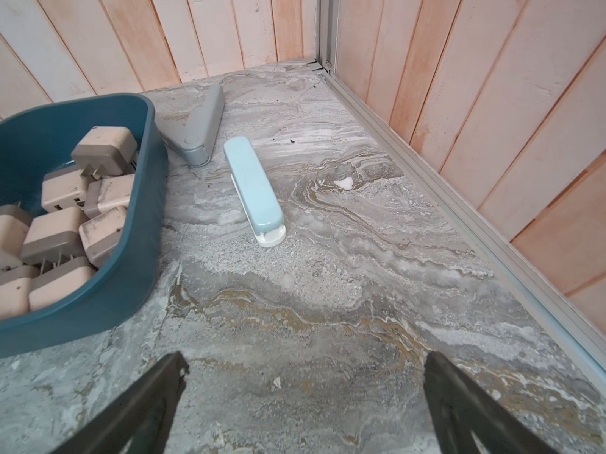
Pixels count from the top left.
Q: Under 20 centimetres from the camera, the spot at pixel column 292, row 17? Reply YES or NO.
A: NO
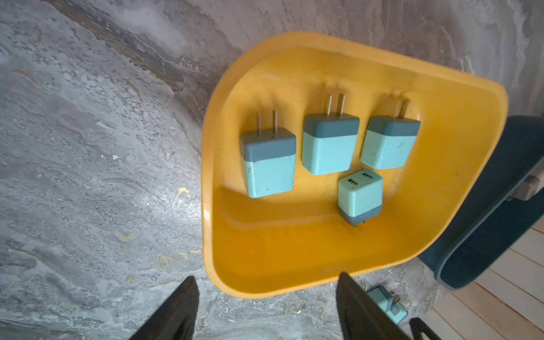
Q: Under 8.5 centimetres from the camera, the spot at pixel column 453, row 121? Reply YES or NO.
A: NO
